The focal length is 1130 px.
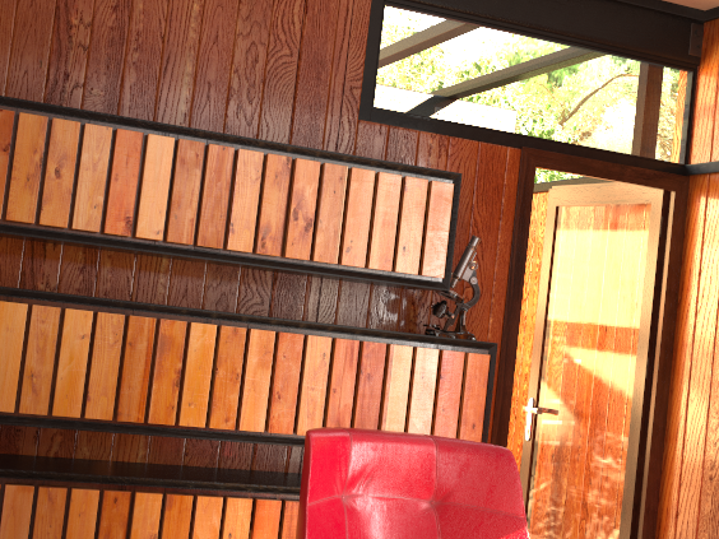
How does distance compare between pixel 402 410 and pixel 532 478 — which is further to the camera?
pixel 532 478

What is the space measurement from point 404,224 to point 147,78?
0.96 m

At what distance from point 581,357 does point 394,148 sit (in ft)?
4.52

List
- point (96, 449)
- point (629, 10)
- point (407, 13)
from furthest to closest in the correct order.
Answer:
1. point (629, 10)
2. point (407, 13)
3. point (96, 449)

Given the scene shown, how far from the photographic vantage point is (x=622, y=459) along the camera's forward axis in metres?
4.52

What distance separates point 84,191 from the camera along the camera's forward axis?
324cm

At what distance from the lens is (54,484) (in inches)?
127

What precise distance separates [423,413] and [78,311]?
3.80 ft

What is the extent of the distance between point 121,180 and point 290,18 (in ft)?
3.04

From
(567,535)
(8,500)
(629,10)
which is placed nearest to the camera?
(8,500)

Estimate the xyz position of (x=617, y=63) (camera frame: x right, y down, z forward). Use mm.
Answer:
(982, -788, 4365)

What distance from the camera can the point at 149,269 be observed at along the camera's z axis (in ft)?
11.9

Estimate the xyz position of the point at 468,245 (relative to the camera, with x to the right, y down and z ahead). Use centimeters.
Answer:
(37, -8, 386)

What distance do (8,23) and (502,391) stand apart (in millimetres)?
2126

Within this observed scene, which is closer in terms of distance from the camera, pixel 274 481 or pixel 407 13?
pixel 274 481

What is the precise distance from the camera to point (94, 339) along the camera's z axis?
3252 millimetres

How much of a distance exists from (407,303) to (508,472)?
50.3 inches

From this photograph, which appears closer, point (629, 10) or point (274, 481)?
point (274, 481)

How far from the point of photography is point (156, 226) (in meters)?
3.32

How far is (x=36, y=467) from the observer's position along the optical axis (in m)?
3.28

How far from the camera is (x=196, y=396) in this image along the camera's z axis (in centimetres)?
337

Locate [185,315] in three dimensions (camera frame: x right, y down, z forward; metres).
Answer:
(-0.52, 0.14, 3.39)

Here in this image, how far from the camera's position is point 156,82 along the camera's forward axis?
364cm
